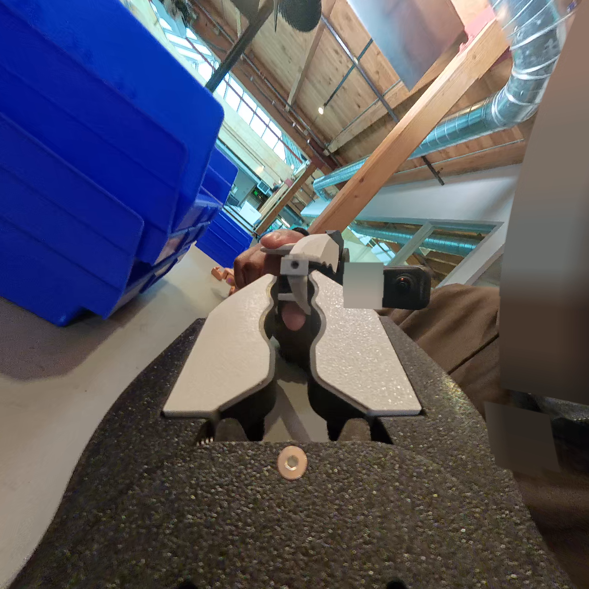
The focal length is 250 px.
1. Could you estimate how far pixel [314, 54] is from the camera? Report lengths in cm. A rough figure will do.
About 381 cm.
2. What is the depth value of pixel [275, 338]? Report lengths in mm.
About 417 mm.
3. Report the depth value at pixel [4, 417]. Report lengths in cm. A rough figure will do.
About 12 cm.
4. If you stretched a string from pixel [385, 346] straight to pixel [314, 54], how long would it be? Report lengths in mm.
About 5270 mm.
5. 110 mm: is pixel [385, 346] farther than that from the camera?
Nope.
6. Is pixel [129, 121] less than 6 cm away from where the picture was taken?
Nope.
